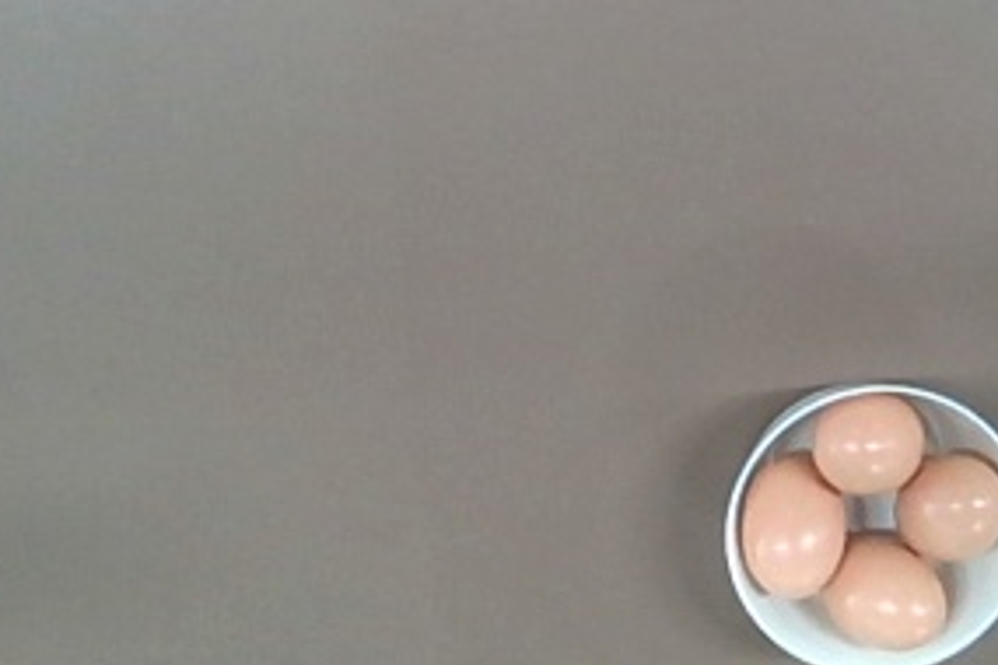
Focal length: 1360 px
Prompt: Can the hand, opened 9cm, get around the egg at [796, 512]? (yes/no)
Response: Yes

